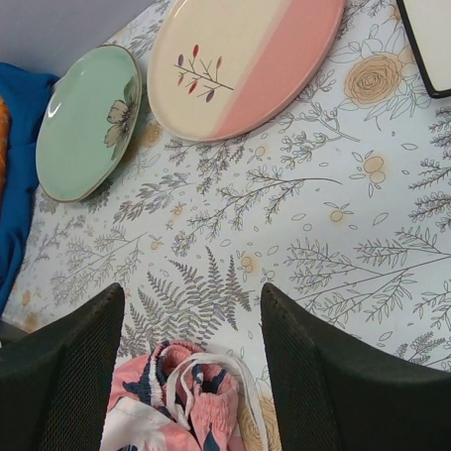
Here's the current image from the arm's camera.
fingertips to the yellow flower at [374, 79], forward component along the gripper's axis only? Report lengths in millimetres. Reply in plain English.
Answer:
187 millimeters more.
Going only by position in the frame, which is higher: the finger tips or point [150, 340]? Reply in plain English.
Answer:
In the frame, the finger tips appear higher than point [150, 340].
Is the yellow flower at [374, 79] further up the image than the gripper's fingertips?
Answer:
Yes.
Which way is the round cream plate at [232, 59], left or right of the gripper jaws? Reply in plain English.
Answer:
Should be right.
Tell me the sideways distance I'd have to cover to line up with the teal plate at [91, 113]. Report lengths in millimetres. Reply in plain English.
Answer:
Around 129 millimeters left.
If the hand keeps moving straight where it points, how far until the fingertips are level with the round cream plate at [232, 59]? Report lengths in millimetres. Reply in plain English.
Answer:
Around 276 millimeters to go.
